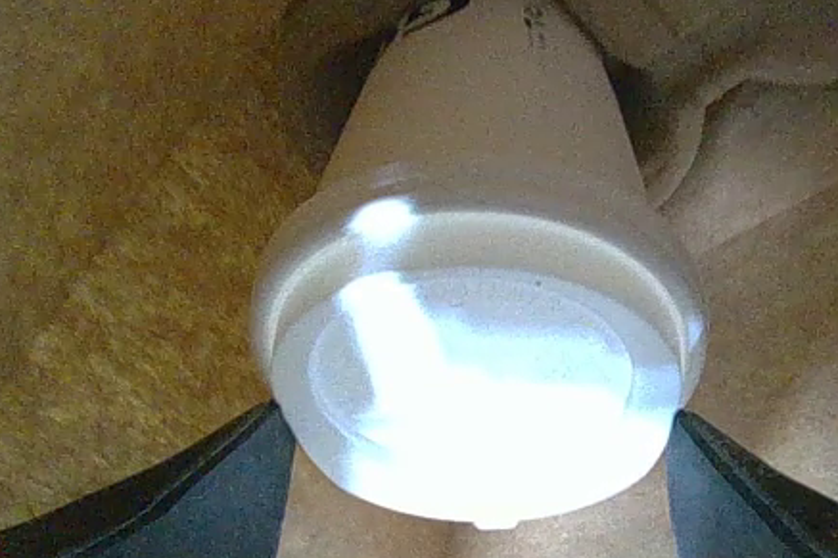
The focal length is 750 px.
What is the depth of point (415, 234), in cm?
11.9
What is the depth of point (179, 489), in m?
0.10
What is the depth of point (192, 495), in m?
0.10
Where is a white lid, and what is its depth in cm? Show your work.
Location: (484, 365)
Edge pixels: (255, 322), (683, 398)
Span in pixels = √((683 − 255)² + (398 − 322)²) = 435 px
Physical span ≈ 8.0 cm
Distance from the camera = focal length × physical span ÷ span in pixels = 750 × 8.0 ÷ 435 = 13.8 cm
